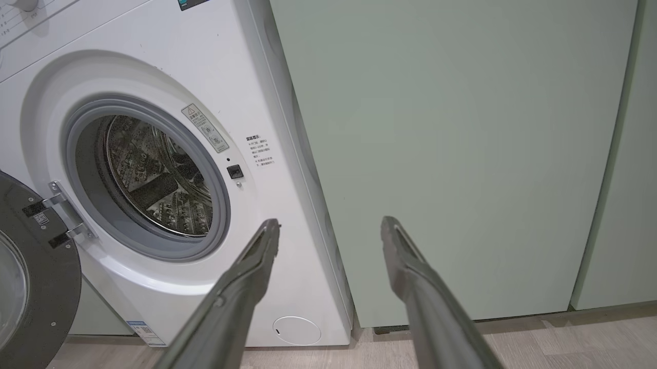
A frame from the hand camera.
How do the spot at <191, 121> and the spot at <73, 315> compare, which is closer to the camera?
the spot at <191, 121>
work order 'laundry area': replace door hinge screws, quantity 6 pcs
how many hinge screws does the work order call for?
the work order calls for 6 hinge screws.
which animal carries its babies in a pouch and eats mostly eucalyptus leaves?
that's the koala.
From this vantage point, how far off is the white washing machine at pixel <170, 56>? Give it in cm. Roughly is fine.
approximately 34 cm
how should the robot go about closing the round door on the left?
push it gently on its hinge toward the opening until it latches, without forcing it.
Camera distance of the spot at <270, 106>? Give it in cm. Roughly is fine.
approximately 36 cm
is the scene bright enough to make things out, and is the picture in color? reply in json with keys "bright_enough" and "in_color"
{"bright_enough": true, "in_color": true}
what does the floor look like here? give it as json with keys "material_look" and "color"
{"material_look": "wood-like", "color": "light greyish brown"}
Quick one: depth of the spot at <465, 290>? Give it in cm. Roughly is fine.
approximately 48 cm
